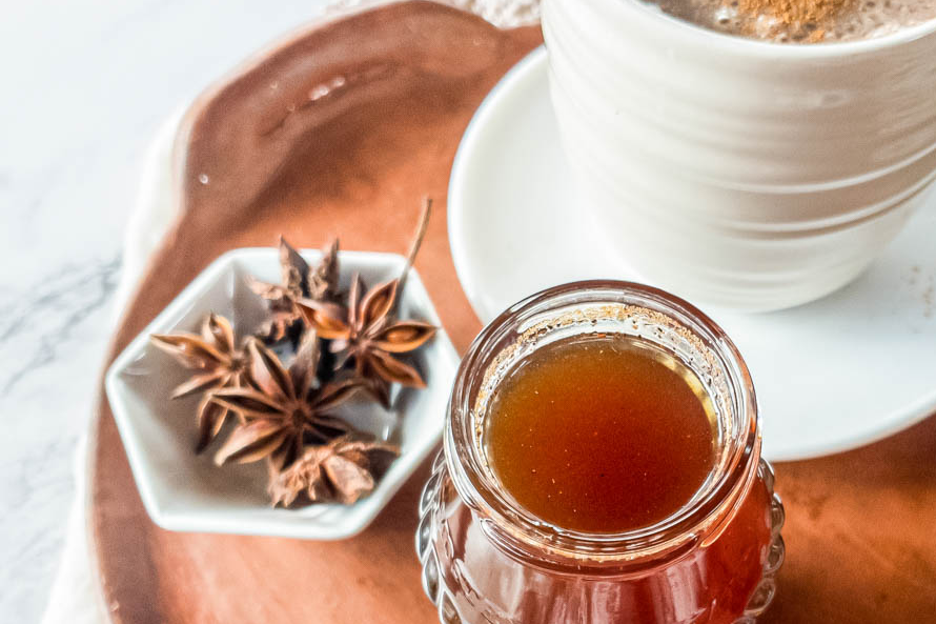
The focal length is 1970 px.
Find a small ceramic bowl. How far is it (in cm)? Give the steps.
Position in the image: (243, 488)
Edges: (125, 441), (455, 370)
Apparent size = sqrt((455 - 125)**2 + (441 - 370)**2) = 338 px
Actual size ~ 7.8 cm
Distance = focal length * actual size / apparent size = 1970 * 7.8 / 338 = 45.5 cm
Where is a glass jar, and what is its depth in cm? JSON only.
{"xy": [602, 596], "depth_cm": 38.9}
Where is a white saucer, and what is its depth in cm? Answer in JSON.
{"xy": [791, 348], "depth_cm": 46.7}
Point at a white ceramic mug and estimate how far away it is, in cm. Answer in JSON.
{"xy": [808, 114], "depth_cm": 39.2}
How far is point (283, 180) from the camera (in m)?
0.511
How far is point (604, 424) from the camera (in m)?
0.403
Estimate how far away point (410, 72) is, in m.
0.522
